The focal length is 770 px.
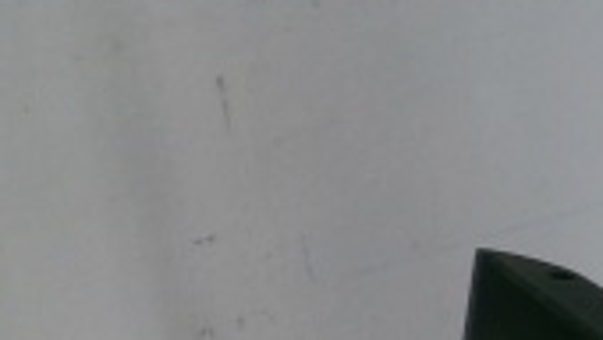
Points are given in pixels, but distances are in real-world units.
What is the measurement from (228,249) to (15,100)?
73mm

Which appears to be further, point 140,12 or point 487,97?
point 487,97

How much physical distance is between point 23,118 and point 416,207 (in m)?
0.116

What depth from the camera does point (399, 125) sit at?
233 millimetres

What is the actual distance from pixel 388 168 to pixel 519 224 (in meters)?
0.044

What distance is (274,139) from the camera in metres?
0.224

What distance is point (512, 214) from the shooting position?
24.4 cm

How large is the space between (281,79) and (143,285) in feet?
0.230

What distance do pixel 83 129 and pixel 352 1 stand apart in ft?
0.273

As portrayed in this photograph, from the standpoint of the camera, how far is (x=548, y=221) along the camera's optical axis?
247mm

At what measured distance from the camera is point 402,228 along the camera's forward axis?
0.772 feet

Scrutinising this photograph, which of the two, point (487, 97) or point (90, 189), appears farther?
point (487, 97)

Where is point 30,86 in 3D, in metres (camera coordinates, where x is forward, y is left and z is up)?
(0.206, 0.074, 0.023)

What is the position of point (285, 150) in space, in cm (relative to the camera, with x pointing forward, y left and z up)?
(22.5, 0.5, 0.5)

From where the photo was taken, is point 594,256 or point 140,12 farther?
point 594,256

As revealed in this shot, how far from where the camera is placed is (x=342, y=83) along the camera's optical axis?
0.229m

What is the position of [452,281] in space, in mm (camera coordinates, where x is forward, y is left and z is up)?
(240, -43, -34)

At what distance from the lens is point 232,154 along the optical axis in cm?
22.1

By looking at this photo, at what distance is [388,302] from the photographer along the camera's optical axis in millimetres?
235

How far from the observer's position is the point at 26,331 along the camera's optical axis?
0.683 ft

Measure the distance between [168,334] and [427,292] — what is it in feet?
0.256
